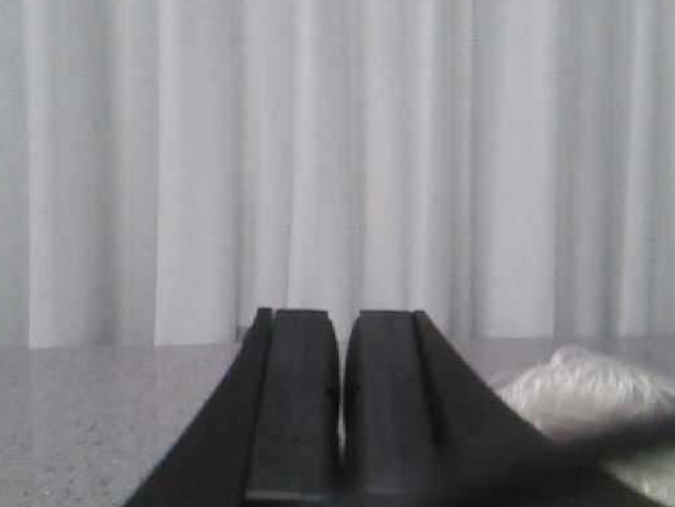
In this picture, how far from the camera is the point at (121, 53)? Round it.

71 cm, roughly.

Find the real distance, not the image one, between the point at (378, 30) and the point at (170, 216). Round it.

31 cm

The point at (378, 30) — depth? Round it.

Roughly 72 cm from the viewpoint.

